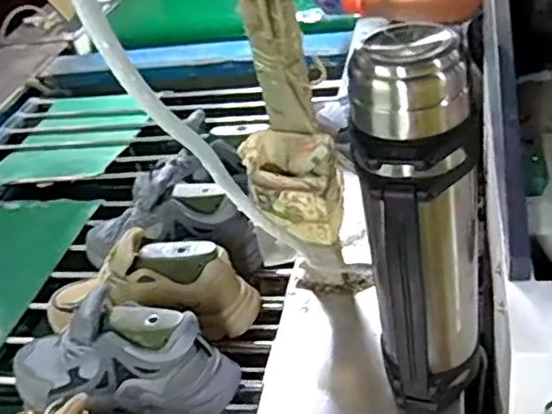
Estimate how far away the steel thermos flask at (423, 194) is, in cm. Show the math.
Endpoints: (418, 24), (415, 408)
Real size ≈ 36.8 cm
Size in pixels = sqrt((418 - 415)^2 + (408 - 24)^2) = 384 px
Focal length ≈ 630 px
Distance from the camera = focal length * real size / size in pixels = 630 * 36.8 / 384 = 60.4 cm
